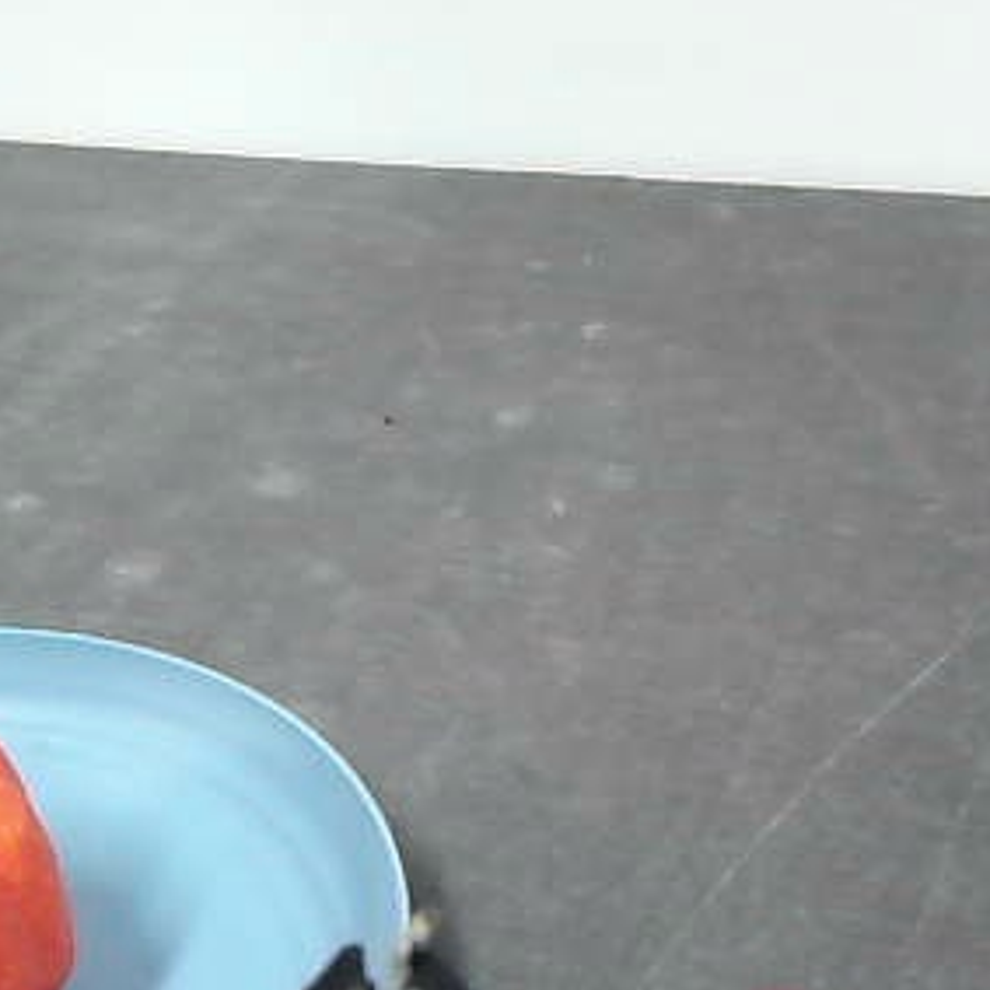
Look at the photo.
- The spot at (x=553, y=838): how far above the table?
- 0 mm.
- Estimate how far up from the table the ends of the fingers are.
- 118 mm.
